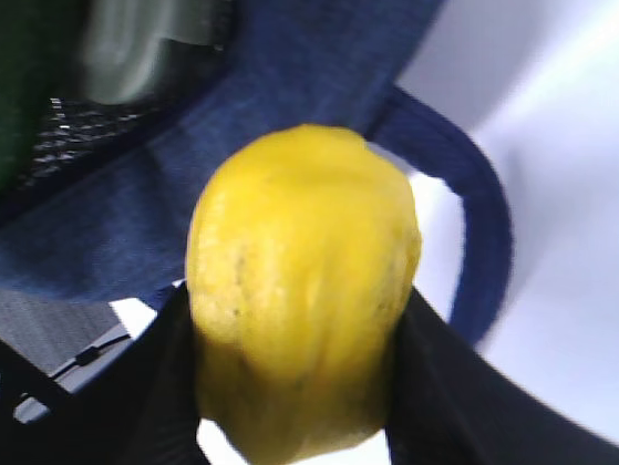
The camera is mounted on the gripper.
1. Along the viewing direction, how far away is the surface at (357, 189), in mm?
About 101 mm
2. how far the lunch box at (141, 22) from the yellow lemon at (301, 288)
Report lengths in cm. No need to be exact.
About 10 cm
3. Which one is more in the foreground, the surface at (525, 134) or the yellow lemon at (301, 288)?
The yellow lemon at (301, 288)
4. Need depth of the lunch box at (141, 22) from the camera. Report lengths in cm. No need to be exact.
About 15 cm
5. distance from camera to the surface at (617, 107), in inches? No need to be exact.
About 6 in
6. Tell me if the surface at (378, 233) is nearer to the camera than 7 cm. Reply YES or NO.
NO
